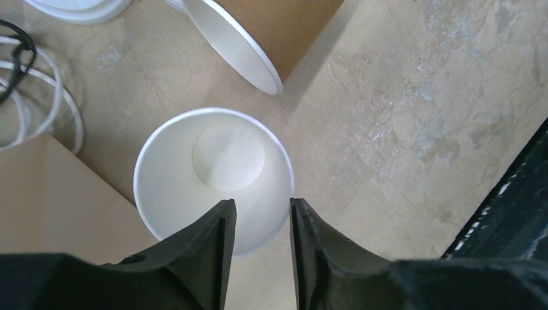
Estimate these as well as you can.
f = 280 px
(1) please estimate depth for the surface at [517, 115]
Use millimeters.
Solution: 258 mm
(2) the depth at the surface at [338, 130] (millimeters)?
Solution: 248 mm
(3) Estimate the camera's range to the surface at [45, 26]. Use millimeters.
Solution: 214 mm
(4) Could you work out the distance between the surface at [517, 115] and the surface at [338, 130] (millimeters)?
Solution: 172 mm
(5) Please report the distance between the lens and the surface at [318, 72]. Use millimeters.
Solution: 237 mm
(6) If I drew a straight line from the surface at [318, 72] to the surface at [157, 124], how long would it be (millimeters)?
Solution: 144 mm
